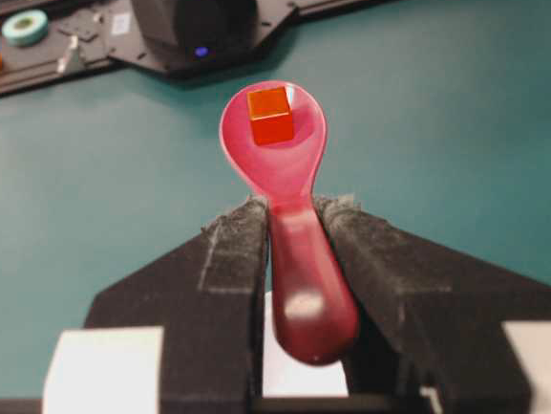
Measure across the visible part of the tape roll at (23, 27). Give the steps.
Real span: about 5.2 cm
Opposite edges: (2, 35), (47, 23)
Span in pixels = sqrt((47 - 2)^2 + (35 - 23)^2) = 47 px
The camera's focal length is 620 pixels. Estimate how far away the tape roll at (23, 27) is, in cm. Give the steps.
Depth = focal length * real span / span in pixels = 620 * 5.2 / 47 = 68.6 cm
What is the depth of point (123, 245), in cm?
46.5
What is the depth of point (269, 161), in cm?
17.6
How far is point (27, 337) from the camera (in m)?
0.425
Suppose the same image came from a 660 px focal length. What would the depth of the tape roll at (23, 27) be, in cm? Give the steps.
Depth = focal length * real span / span in pixels = 660 * 5.2 / 47 = 73.0 cm
